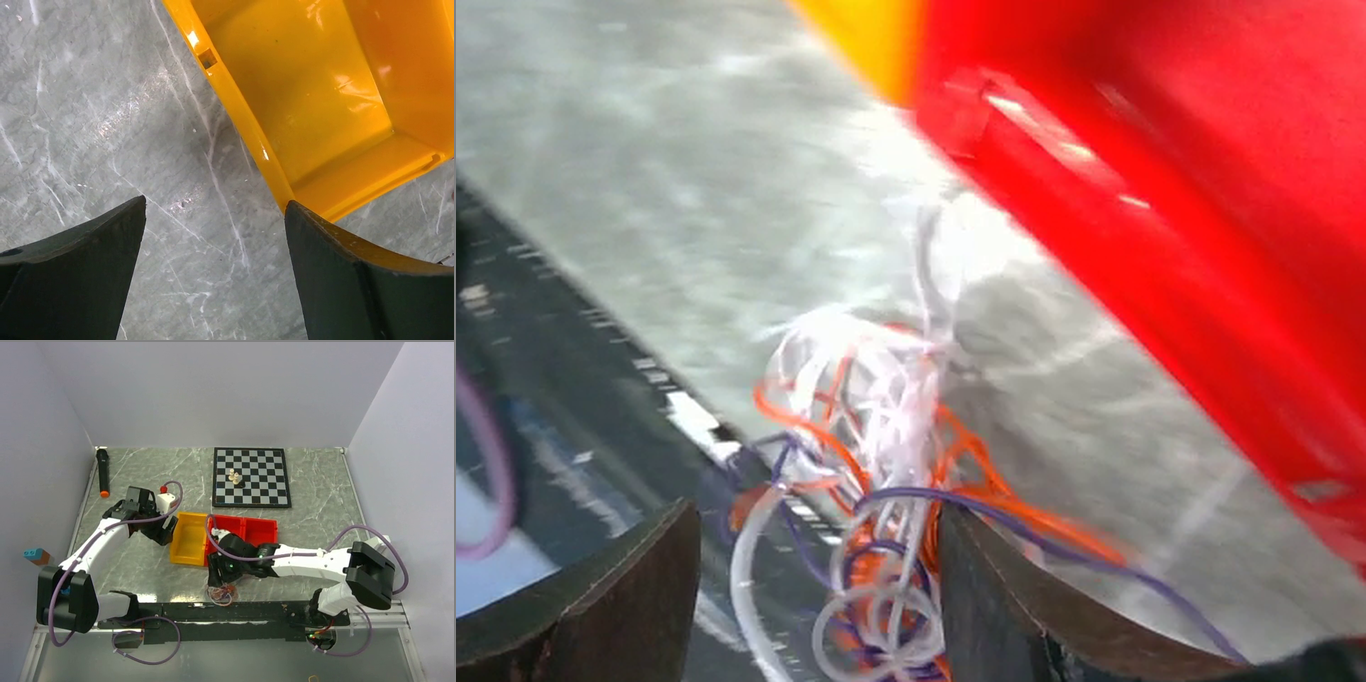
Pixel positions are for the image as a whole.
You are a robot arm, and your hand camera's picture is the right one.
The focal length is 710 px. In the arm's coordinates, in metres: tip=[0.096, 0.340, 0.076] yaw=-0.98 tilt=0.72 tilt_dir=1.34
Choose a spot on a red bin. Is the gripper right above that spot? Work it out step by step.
Red bin: at (1156, 231)
Spot straight below the gripper: (922, 437)
Gap right in the picture ≈ 0.056 m
Gap up in the picture ≈ 0.059 m
Picture right, in the arm's axes = (cos(yaw), sin(yaw)) = (cos(-0.98), sin(-0.98)) = (0.557, -0.830)
Picture up, in the arm's axes = (-sin(yaw), cos(yaw)) = (0.830, 0.557)
Move = gap right × picture right + gap up × picture up = 0.056 × (0.557, -0.830) + 0.059 × (0.830, 0.557) = (0.080, -0.014) m
Target = tip + move = (0.096, 0.340) + (0.080, -0.014) = (0.176, 0.326) m
Distance to move = √(0.080² + (-0.014)²) = 0.081 m
Lined up (within 0.02 m)? 0.081 ≥ 0.02, so no
